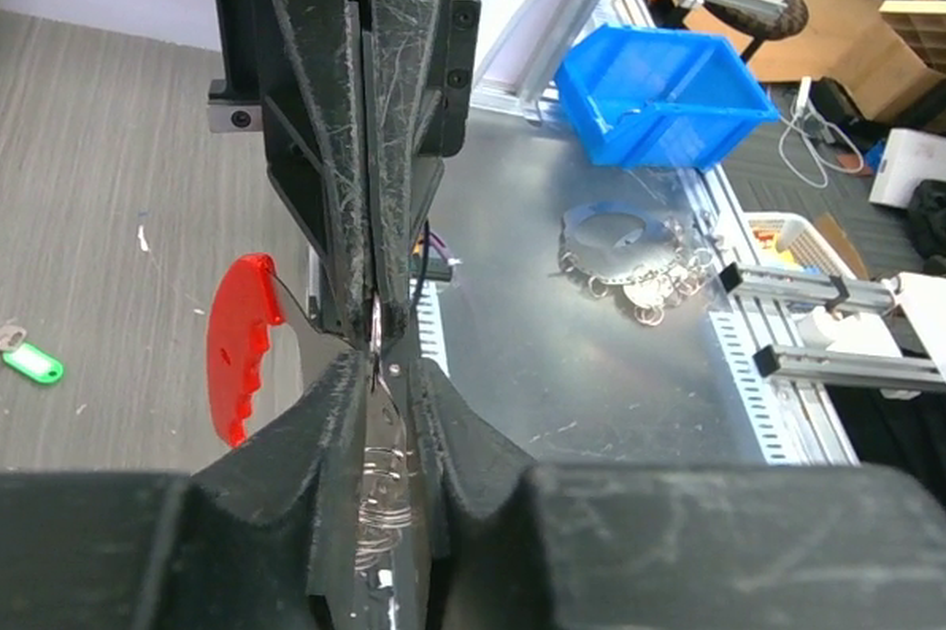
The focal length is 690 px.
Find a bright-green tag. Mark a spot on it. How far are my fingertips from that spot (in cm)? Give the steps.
Where the fingertips would meet: at (381, 364), depth ~ 14.9 cm
Bright-green tag: at (30, 361), depth ~ 52.1 cm
Ahead = object depth - fingertip depth = 52.1 - 14.9 = 37.2 cm
Right of the fingertips ~ -27.4 cm
Down from the fingertips ~ 4.2 cm
Distance = sqrt(ahead**2 + right**2 + down**2) = sqrt(37.2**2 + (-27.4)**2 + 4.2**2) = 46.4 cm
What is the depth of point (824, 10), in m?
3.158
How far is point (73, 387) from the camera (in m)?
0.525
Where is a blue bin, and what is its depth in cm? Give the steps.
Location: (634, 64)
Edges: (559, 96), (770, 100)
Apparent span = sqrt((770 - 559)**2 + (100 - 96)**2) = 211 px
True span ~ 26.4 cm
Distance = focal length * true span / apparent span = 690 * 26.4 / 211 = 86.3 cm
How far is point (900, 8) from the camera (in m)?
2.733
